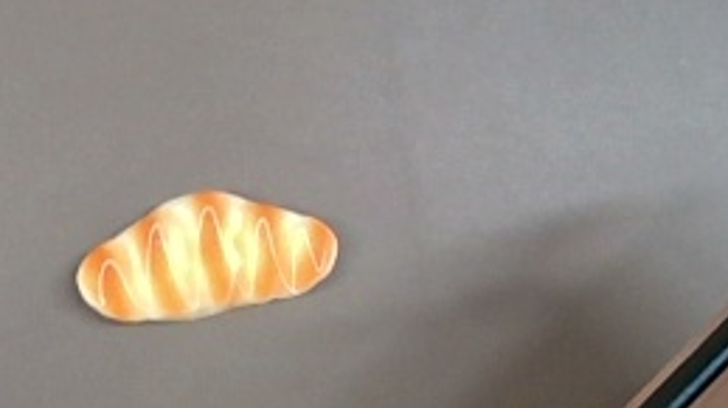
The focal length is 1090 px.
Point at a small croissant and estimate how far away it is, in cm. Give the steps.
Position in the image: (203, 254)
Edge pixels: (76, 282), (331, 226)
Size in the image = sqrt((331 - 76)^2 + (282 - 226)^2) = 261 px
Actual size ≈ 13.8 cm
Distance = focal length * actual size / size in the image = 1090 * 13.8 / 261 = 57.6 cm
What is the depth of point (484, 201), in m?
0.593
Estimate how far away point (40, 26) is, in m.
0.568
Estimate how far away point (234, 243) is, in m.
0.574
